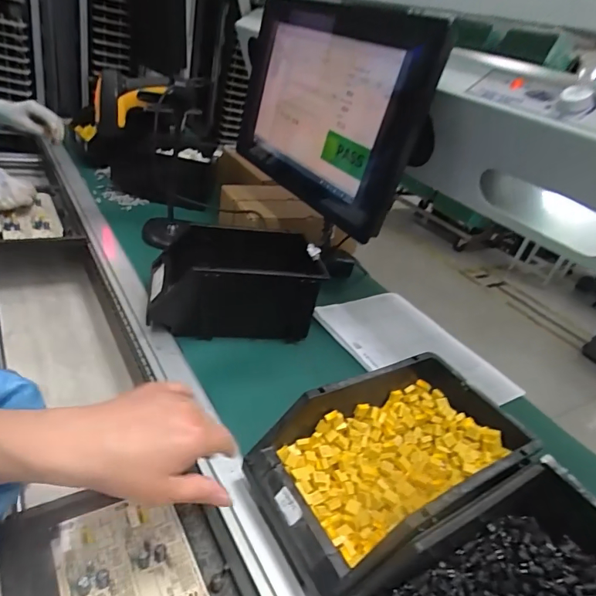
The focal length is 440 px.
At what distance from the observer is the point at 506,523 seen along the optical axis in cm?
40.5

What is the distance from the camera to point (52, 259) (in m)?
0.90

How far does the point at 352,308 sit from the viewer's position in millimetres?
802

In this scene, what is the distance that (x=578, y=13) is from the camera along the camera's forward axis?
479 millimetres

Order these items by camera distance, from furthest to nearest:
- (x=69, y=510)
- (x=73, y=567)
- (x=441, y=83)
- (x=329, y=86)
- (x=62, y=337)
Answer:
(x=62, y=337), (x=329, y=86), (x=441, y=83), (x=69, y=510), (x=73, y=567)

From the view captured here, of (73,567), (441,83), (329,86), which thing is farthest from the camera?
(329,86)

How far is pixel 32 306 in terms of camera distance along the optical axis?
2.629 feet

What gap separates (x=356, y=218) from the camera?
2.085 ft

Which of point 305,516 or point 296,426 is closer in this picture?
point 305,516

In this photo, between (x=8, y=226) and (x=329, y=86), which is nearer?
(x=329, y=86)

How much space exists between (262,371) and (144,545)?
0.27 metres

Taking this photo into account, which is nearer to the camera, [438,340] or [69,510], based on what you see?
[69,510]

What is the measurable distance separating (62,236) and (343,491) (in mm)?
684

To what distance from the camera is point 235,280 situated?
0.59 m

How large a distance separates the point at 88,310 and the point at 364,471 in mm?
643

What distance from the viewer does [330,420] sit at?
445 millimetres

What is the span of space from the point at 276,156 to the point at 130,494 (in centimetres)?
62.7

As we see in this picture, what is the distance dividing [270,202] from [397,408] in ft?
1.84

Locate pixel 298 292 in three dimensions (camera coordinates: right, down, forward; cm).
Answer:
(0.0, -0.7, 62.3)

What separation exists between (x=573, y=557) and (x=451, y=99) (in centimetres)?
50.5

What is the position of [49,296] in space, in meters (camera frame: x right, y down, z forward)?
(-0.492, -0.001, 0.844)

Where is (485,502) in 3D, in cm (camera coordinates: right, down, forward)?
(15.2, 16.6, 35.4)

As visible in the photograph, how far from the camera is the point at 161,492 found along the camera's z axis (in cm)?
30.2
